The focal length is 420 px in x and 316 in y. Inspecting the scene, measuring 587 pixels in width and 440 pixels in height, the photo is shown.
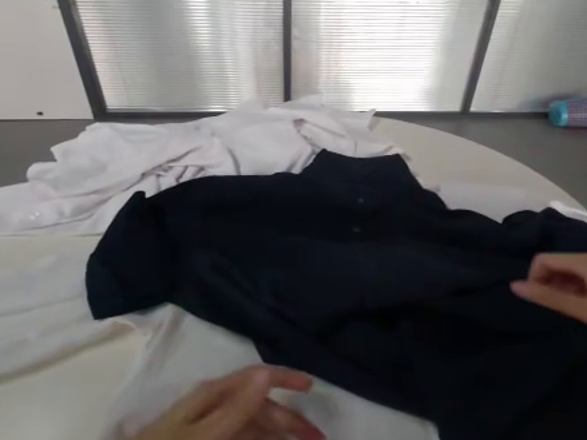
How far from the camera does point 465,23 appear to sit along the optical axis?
1967 mm

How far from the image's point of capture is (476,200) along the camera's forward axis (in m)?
0.587

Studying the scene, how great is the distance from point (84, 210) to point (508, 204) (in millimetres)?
564

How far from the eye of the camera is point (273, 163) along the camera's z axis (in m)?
0.613

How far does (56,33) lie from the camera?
1.907 meters

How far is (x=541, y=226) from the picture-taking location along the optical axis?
52.9 centimetres

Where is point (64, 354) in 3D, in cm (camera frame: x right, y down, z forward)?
(-19.8, 14.3, 44.2)

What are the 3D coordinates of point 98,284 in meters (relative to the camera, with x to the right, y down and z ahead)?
(-0.196, 0.078, 0.485)

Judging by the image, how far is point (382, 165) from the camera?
623 millimetres

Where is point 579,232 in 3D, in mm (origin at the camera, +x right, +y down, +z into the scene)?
(338, 18, 518)

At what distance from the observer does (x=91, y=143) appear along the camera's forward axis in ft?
2.191

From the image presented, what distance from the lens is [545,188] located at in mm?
621

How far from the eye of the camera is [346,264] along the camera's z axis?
463 mm
